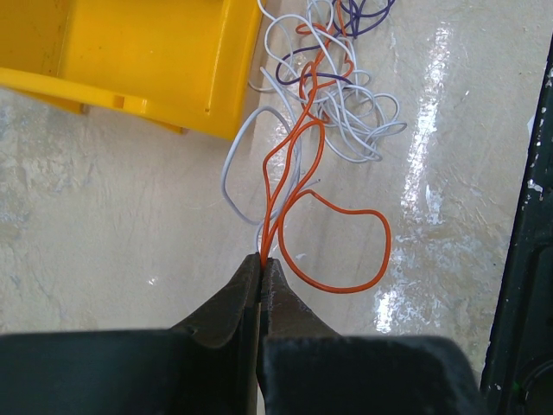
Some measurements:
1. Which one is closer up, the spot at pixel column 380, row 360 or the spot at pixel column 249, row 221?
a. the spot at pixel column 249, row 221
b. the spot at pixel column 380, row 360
b. the spot at pixel column 380, row 360
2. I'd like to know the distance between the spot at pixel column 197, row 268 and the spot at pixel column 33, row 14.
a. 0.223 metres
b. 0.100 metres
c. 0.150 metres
a. 0.223 metres
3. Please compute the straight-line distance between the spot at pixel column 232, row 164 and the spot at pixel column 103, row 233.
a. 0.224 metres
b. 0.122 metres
b. 0.122 metres
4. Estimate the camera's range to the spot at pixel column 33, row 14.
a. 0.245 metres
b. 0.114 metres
a. 0.245 metres
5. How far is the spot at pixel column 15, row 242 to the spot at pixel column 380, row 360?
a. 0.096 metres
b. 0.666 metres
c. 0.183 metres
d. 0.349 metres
d. 0.349 metres
